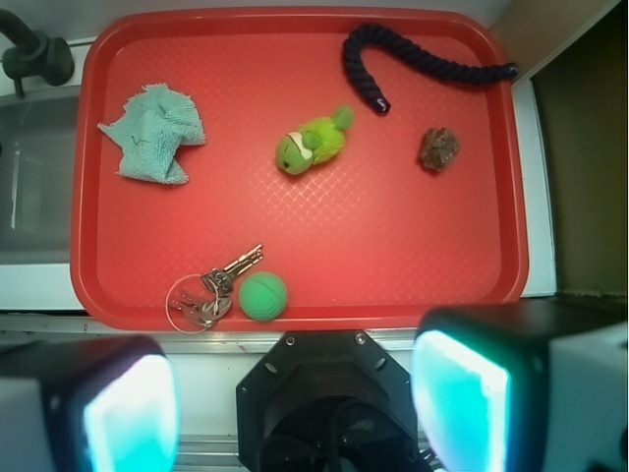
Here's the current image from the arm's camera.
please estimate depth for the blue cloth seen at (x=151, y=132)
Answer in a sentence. The camera is 271 mm from the blue cloth seen at (x=151, y=132).
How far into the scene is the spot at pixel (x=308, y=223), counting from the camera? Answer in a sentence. I'd say 295 mm.
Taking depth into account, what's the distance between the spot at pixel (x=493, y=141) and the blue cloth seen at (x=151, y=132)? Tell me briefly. approx 317 mm
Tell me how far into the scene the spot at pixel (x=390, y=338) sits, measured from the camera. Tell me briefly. 283 mm or so.
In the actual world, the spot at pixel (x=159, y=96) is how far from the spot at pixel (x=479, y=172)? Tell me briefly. Somewhere around 309 mm.
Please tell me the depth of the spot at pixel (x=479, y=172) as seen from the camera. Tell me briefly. Maybe 304 mm.
